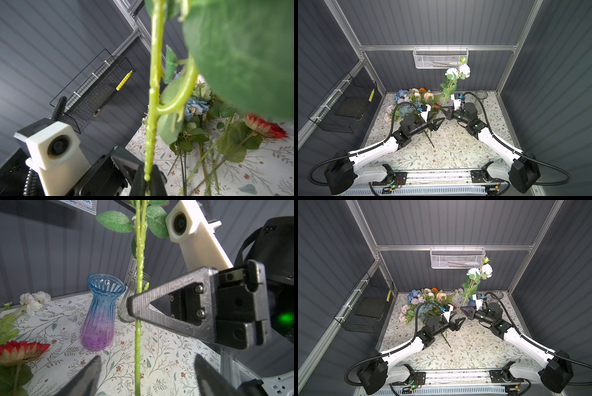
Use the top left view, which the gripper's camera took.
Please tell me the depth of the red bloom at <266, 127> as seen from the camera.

Roughly 275 mm from the viewpoint.

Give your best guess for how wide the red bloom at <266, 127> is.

Roughly 33 mm.

